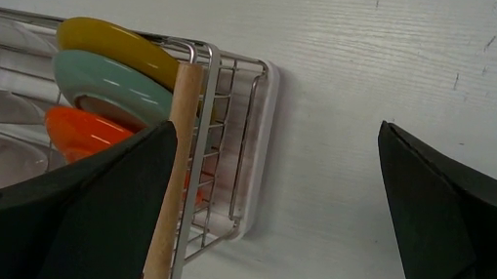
Is the yellow plate at (96, 36) more or less of a hazard to an arm working on the left side of the view than to one on the right?
Answer: more
In a vertically flipped version of this photo, is the yellow plate at (96, 36) on the left or right?
Answer: left
